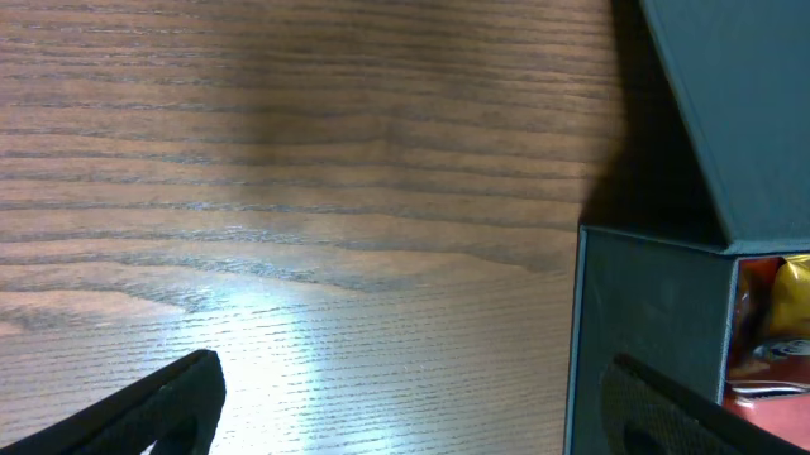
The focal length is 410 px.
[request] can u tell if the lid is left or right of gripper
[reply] Right.
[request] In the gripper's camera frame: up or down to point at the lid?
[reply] Up.
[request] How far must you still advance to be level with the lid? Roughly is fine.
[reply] 11 cm.
